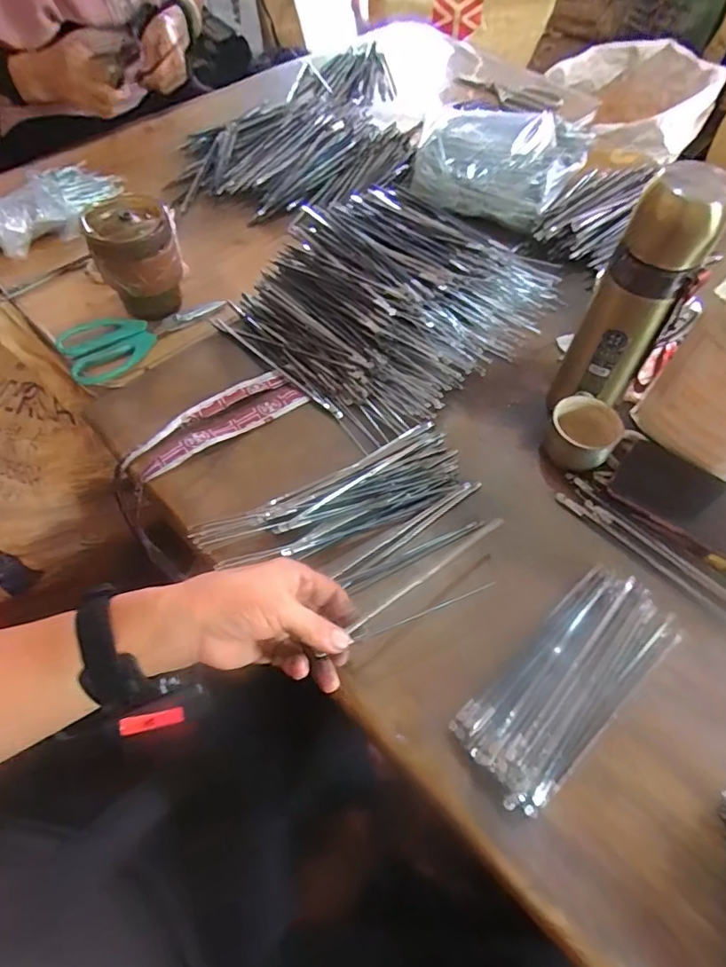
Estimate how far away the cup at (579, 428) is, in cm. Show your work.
Opposite edges: (545, 432), (625, 432)
Actual span ≈ 7.6 cm
Span in pixels = 625 - 545 = 80 px
Focal length ≈ 550 px
Distance from the camera = focal length · actual span / span in pixels = 550 · 7.6 / 80 = 52.2 cm
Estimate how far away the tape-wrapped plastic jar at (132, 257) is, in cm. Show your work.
Opposite edges: (117, 196), (162, 320)
Actual span ≈ 14.5 cm
Span in pixels = √((162 - 117)² + (320 - 196)²) = 132 px
Distance from the camera = focal length · actual span / span in pixels = 550 · 14.5 / 132 = 60.4 cm
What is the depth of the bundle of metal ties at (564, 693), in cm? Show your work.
Opposite edges: (652, 596), (487, 775)
Actual span ≈ 18.4 cm
Span in pixels = √((652 - 487)² + (775 - 596)²) = 243 px
Distance from the camera = focal length · actual span / span in pixels = 550 · 18.4 / 243 = 41.6 cm
